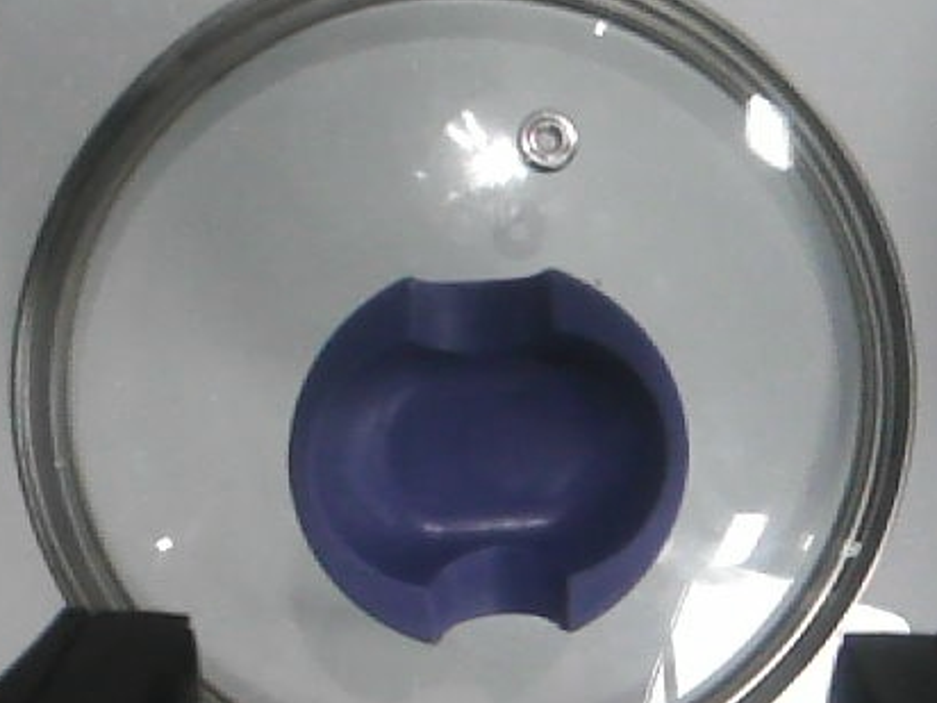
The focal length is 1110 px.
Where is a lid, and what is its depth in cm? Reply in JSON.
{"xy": [462, 360], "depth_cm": 17.6}
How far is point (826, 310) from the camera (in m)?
0.229
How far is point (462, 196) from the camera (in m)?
0.219
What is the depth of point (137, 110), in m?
0.210
